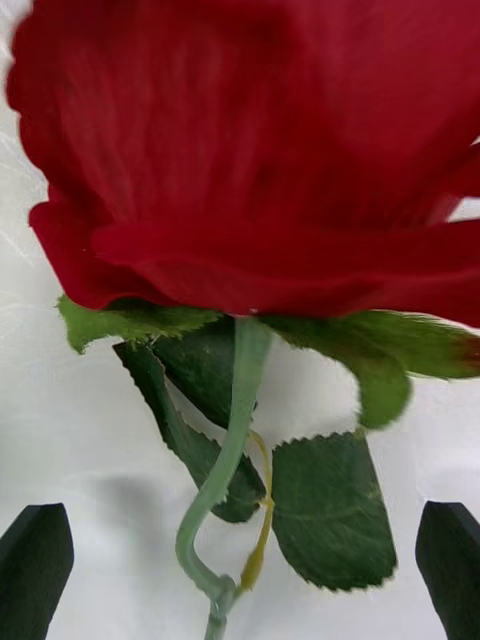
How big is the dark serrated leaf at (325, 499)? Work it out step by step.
Physical size ≈ 3.1 cm
Endpoints: (312, 439), (344, 589)
Apparent size = √((344 - 312)² + (589 - 439)²) = 153 px
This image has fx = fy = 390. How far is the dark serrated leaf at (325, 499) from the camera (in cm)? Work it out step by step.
Distance = focal length × physical size / apparent size = 390 × 3.1 / 153 = 7.9 cm
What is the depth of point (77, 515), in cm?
12.4
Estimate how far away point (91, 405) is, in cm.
11.3
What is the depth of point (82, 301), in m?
0.064
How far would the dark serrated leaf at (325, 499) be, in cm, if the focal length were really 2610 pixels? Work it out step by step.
Distance = focal length × physical size / apparent size = 2610 × 3.1 / 153 = 52.9 cm
